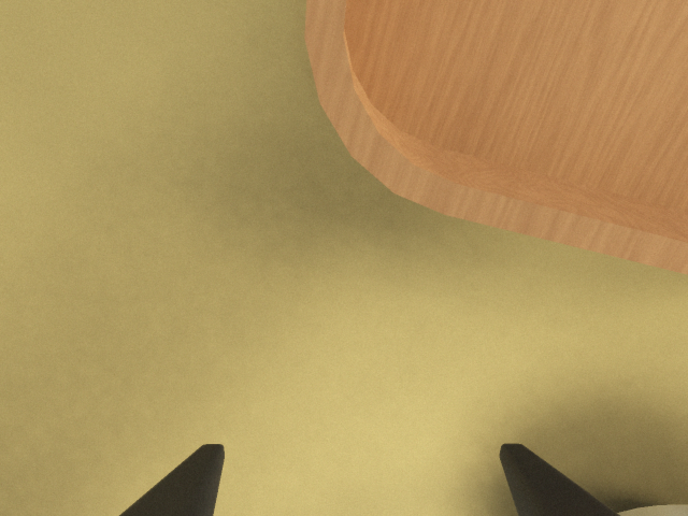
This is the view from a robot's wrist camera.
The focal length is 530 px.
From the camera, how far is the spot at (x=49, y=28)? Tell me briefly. About 5.5 inches from the camera.
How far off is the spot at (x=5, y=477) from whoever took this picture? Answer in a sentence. It's about 8.3 inches away.
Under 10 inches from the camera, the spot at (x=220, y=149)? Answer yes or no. Yes.
